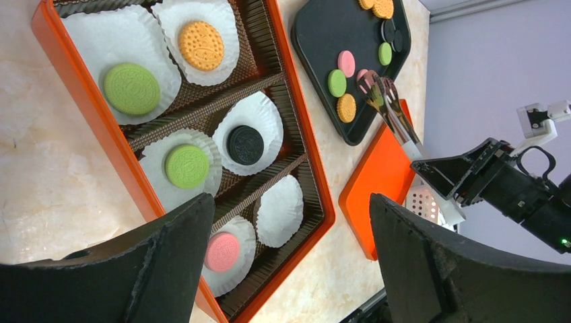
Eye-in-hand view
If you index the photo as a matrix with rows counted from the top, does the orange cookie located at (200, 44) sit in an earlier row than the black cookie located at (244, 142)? yes
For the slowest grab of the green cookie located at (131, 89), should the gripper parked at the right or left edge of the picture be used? right
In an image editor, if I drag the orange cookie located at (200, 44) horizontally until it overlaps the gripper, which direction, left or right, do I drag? right
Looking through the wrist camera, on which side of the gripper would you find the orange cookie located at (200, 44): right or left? left
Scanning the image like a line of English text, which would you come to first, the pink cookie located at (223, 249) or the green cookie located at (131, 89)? the green cookie
